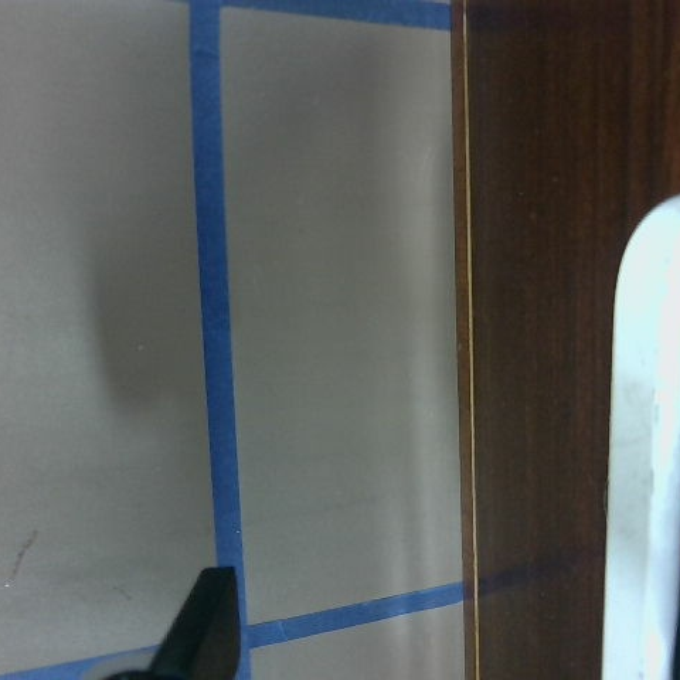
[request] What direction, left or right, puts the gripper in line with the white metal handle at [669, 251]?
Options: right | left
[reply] right
